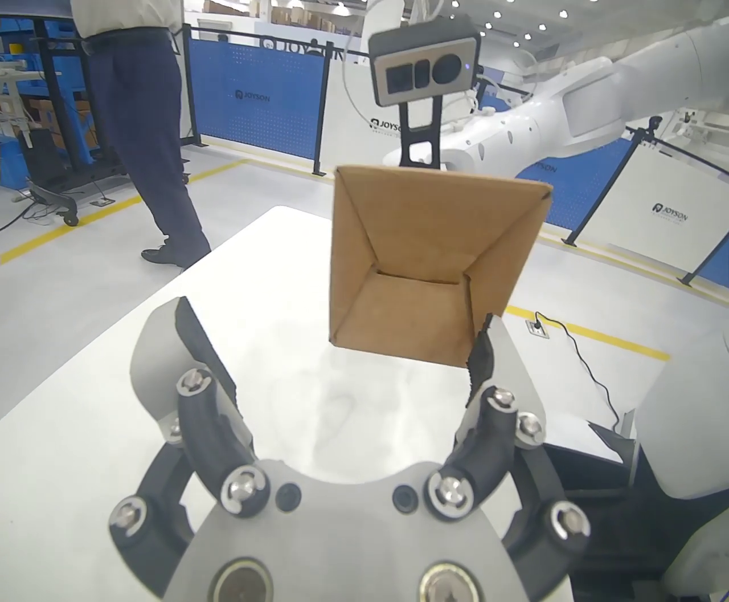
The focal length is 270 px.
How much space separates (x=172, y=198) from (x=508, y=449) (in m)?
1.44

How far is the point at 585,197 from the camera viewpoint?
262.1 cm

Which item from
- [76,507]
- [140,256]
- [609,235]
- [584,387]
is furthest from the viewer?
[609,235]

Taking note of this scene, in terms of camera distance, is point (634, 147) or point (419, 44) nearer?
point (419, 44)

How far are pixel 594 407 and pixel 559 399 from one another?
0.18 m

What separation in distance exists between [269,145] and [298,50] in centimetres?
94.6

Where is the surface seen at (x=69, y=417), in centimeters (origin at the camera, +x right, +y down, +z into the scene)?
(-28.5, 11.4, 25.7)

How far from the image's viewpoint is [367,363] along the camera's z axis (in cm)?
40.4

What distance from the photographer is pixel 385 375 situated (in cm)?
39.4

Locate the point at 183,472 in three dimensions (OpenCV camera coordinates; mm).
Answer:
(-49, 49, 78)

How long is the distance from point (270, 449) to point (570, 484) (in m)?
0.76

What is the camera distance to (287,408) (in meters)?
0.32

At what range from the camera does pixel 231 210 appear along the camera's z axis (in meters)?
2.06

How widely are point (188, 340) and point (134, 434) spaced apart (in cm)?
26.2

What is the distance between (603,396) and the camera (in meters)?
1.29

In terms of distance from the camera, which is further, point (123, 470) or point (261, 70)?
point (261, 70)

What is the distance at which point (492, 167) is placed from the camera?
1.067ft

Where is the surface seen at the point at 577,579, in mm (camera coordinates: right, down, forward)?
(478, 569, 493)

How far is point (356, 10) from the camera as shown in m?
3.54

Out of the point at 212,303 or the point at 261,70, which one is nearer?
the point at 212,303

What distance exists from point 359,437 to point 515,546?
0.900ft

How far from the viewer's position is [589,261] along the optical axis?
2573 mm

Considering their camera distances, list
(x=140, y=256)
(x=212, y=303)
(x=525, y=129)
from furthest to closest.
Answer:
1. (x=140, y=256)
2. (x=212, y=303)
3. (x=525, y=129)
